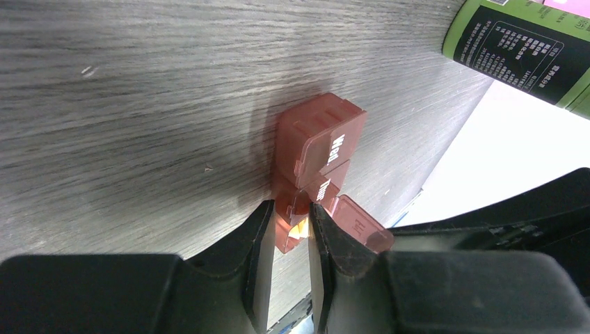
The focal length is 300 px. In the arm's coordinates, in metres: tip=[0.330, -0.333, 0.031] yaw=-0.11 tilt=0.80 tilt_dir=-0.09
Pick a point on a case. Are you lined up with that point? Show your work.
Case: at (321, 149)
Where the gripper would land, going straight down: (288, 204)
Error right in the picture ≈ 0.009 m
Error up in the picture ≈ 0.039 m
Picture right, in the arm's axes = (cos(yaw), sin(yaw)) = (cos(-0.11), sin(-0.11)) = (0.994, -0.110)
Picture up, in the arm's axes = (-sin(yaw), cos(yaw)) = (0.110, 0.994)
Move = error right * picture right + error up * picture up = 0.009 * (0.994, -0.110) + 0.039 * (0.110, 0.994) = (0.013, 0.038) m
New position = tip + move = (0.330, -0.333) + (0.013, 0.038) = (0.343, -0.295) m
Distance to move = sqrt(0.013^2 + 0.038^2) = 0.040 m
Lined up (within 0.02 m)? 0.040 >= 0.02, so no
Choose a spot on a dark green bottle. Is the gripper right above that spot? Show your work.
Dark green bottle: at (521, 46)
Where the gripper would land, going straight down: (288, 204)
Error right in the picture ≈ 0.169 m
Error up in the picture ≈ 0.035 m
Picture right, in the arm's axes = (cos(yaw), sin(yaw)) = (cos(-0.11), sin(-0.11)) = (0.994, -0.110)
Picture up, in the arm's axes = (-sin(yaw), cos(yaw)) = (0.110, 0.994)
Move = error right * picture right + error up * picture up = 0.169 * (0.994, -0.110) + 0.035 * (0.110, 0.994) = (0.172, 0.016) m
New position = tip + move = (0.330, -0.333) + (0.172, 0.016) = (0.502, -0.317) m
Distance to move = sqrt(0.172^2 + 0.016^2) = 0.173 m
Lined up (within 0.02 m)? 0.173 >= 0.02, so no
